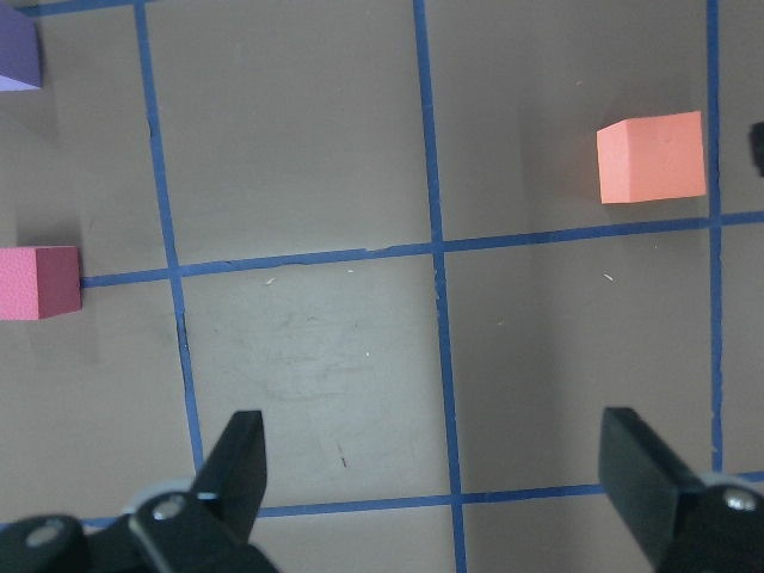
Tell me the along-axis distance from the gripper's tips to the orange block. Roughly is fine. 286 mm
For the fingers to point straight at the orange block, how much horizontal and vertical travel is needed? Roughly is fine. 175 mm right / 79 mm up
